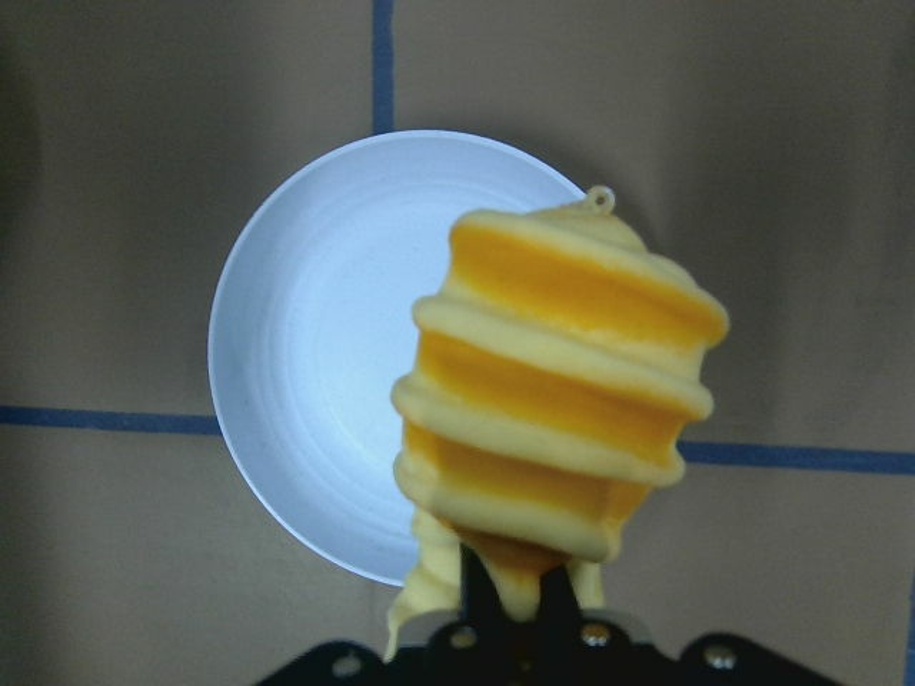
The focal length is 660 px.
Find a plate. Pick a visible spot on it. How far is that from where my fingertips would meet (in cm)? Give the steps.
Where the fingertips would meet: pixel (509, 582), depth ≈ 16.0 cm
Plate: pixel (325, 272), depth ≈ 30.7 cm
Ahead = object depth − fingertip depth = 30.7 − 16.0 = 14.7 cm
Right of the fingertips ≈ -7.4 cm
Down from the fingertips ≈ -9.0 cm
Straight-line distance = √(ahead² + right² + down²) = √(14.7² + (-7.4)² + (-9.0)²) = 18.8 cm
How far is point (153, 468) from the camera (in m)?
0.34
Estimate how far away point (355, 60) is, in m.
0.30
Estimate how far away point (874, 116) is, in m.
0.27
